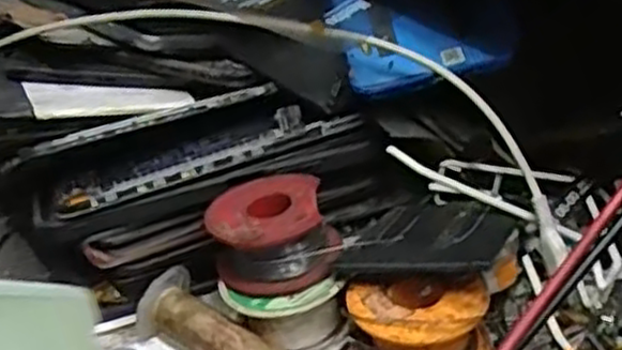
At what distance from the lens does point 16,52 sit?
39.9 cm

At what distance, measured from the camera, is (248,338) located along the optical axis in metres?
0.315

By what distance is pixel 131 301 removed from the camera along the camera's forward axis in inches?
14.07

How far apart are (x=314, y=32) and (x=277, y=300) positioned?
11.7 cm

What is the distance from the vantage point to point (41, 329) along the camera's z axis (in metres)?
0.128

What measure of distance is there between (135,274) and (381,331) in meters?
0.117

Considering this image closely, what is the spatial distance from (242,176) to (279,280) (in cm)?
5.8

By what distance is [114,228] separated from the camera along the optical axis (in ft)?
1.142

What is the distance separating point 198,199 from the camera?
353 millimetres

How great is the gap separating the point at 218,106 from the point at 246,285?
9.6 centimetres

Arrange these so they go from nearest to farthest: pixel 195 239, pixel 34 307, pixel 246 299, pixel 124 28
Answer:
pixel 34 307 → pixel 246 299 → pixel 195 239 → pixel 124 28

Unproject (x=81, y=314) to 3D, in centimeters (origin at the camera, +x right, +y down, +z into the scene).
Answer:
(-4.1, 2.5, 14.4)

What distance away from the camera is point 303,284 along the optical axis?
0.319 metres

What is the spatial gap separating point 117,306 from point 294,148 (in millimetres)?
107

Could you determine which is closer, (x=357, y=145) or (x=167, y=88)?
(x=357, y=145)

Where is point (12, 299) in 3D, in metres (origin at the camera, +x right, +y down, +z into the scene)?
(-0.045, 0.019, 0.119)

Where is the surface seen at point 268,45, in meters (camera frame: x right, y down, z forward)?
(-0.021, -0.064, 0.393)

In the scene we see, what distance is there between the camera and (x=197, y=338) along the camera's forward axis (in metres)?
0.321

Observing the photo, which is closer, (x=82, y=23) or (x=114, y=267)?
(x=114, y=267)

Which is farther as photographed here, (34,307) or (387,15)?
(387,15)

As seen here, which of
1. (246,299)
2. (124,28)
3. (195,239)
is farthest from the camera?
(124,28)

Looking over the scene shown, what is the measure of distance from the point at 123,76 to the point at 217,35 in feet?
0.173

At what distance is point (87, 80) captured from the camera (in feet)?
1.326
